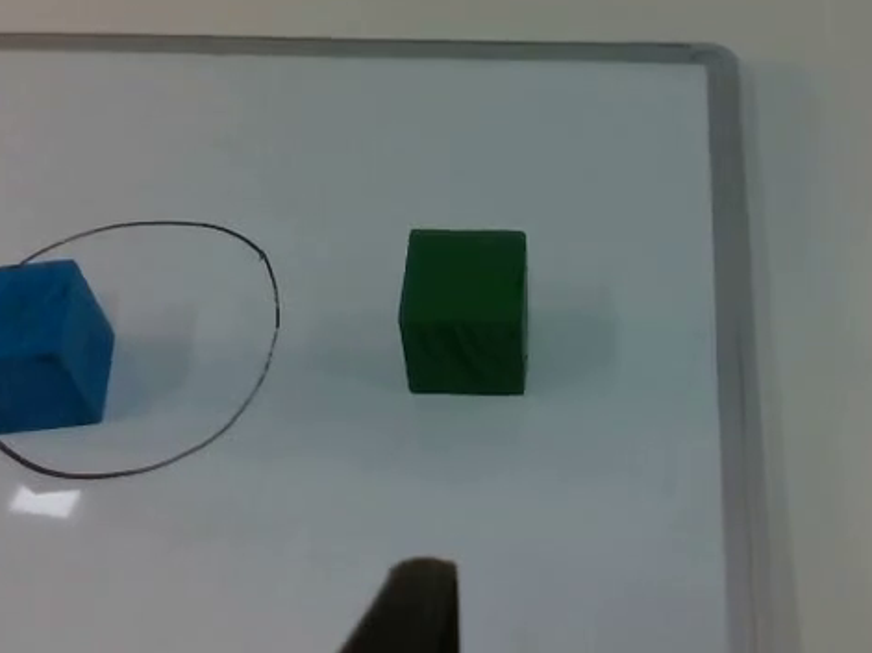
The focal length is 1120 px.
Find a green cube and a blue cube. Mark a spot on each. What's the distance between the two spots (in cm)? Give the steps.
Green cube: at (461, 315), depth ≈ 43.8 cm
Blue cube: at (24, 343), depth ≈ 44.2 cm
Gap across the image ≈ 17.0 cm
Depth gap = 44.2 - 43.8 = 0.4 cm
Straight-line distance = √(gap across the image² + depth gap²) = √(17.0² + 0.4²) = 17.0 cm
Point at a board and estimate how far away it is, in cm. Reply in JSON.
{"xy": [219, 574], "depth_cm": 43.0}
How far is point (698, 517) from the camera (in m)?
0.434
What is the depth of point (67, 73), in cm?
64.1
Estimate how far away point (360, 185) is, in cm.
56.6
